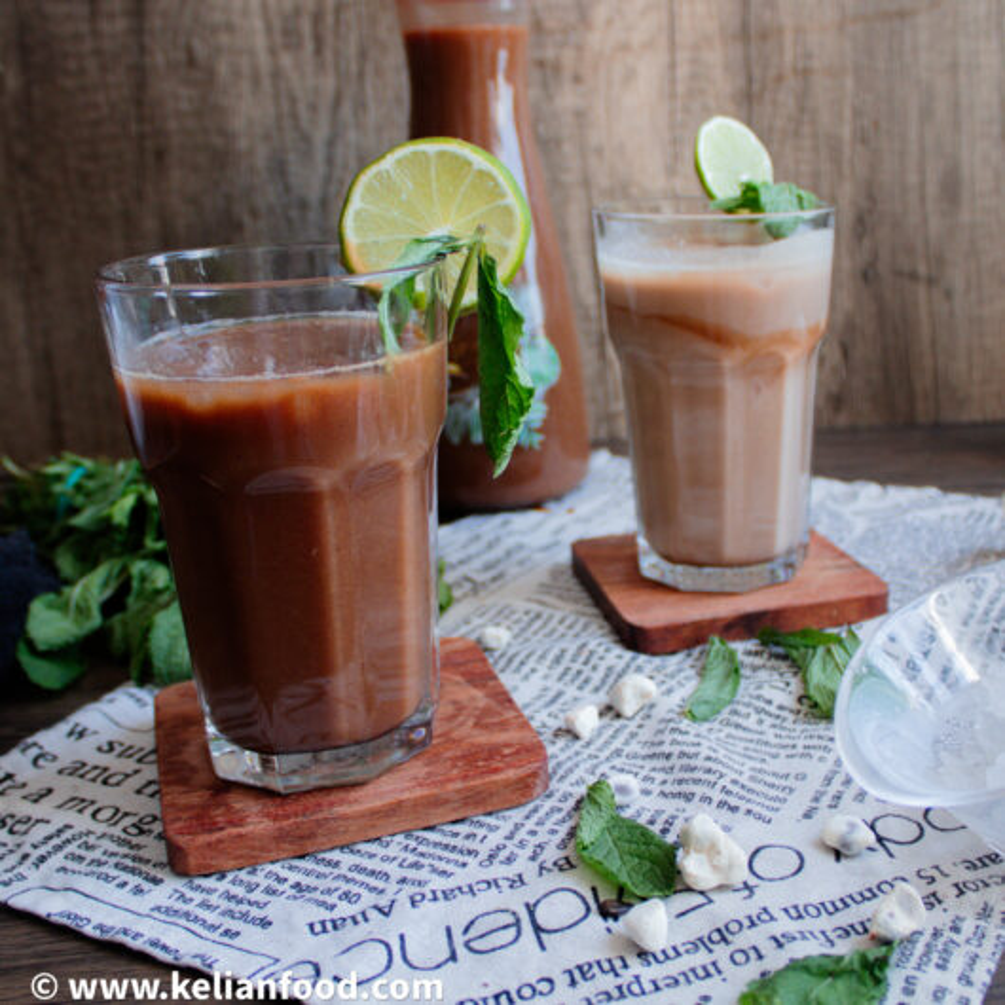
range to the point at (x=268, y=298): 0.44m
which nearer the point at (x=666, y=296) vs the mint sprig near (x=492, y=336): the mint sprig near (x=492, y=336)
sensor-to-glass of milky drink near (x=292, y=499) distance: 0.45m
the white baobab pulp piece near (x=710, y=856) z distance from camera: 0.44m
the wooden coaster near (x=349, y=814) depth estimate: 0.46m
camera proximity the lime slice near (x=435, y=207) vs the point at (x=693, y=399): the lime slice near (x=435, y=207)
